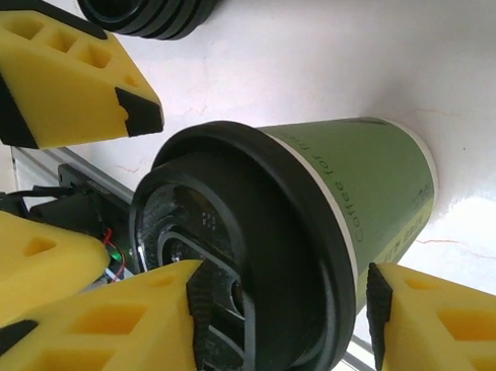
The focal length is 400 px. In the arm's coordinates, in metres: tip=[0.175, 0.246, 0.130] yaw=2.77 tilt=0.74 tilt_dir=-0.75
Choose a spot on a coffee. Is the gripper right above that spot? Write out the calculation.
Coffee: pixel (306, 200)
Where the gripper would land: (302, 272)
Offset right in the image ≈ -0.005 m
Offset up in the image ≈ 0.015 m
Image right, in the arm's axes = (cos(yaw), sin(yaw)) = (cos(2.77), sin(2.77)) = (-0.932, 0.363)
Image up, in the arm's axes = (-sin(yaw), cos(yaw)) = (-0.363, -0.932)
Move = offset right × image right + offset up × image up = -0.005 × (-0.932, 0.363) + 0.015 × (-0.363, -0.932) = (-0.001, -0.016) m
Goal = tip + move = (0.175, 0.246) + (-0.001, -0.016) = (0.174, 0.230) m
Distance to move = √((-0.001)² + (-0.016)²) = 0.016 m
Lined up (within 0.02 m)? 0.016 < 0.02, so yes
